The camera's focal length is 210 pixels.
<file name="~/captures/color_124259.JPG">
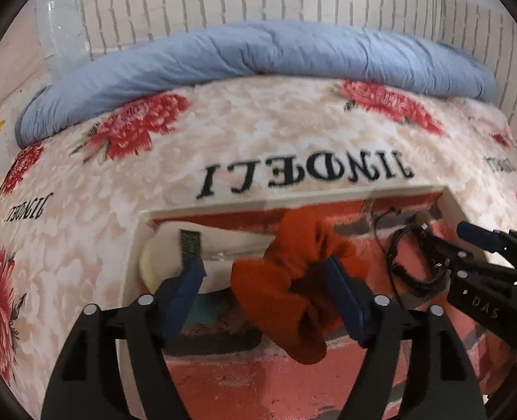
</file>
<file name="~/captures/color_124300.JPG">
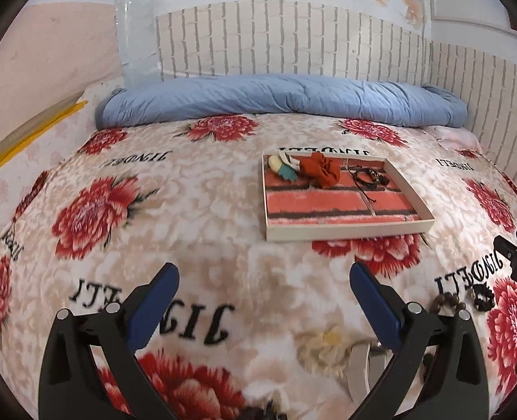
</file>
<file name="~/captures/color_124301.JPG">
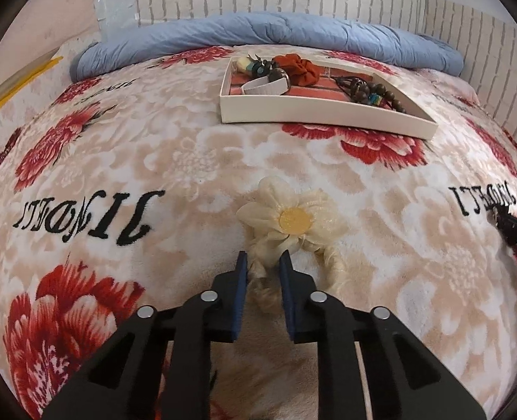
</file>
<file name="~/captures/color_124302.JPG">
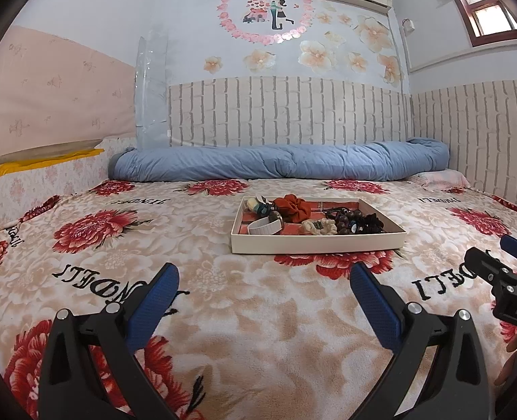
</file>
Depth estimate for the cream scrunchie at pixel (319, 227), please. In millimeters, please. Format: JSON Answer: {"answer_mm": 407}
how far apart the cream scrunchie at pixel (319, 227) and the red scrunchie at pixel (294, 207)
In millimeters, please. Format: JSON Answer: {"answer_mm": 75}
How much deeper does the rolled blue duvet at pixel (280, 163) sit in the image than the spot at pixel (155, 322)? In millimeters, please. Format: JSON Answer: {"answer_mm": 866}
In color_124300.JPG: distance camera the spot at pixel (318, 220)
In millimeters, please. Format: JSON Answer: {"answer_mm": 342}
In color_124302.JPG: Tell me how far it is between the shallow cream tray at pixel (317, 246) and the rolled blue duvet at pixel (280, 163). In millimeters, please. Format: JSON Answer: {"answer_mm": 668}
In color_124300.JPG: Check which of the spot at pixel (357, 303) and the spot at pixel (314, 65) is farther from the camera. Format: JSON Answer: {"answer": "spot at pixel (314, 65)"}
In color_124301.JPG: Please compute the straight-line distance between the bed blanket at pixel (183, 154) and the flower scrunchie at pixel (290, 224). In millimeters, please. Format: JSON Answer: {"answer_mm": 136}
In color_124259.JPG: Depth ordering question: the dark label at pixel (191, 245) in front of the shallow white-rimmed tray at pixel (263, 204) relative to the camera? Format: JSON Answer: {"answer": true}
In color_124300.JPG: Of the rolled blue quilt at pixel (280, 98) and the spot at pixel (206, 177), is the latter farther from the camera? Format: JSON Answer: {"answer": false}
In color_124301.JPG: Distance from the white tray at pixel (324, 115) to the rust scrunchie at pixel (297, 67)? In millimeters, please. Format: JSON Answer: {"answer_mm": 124}
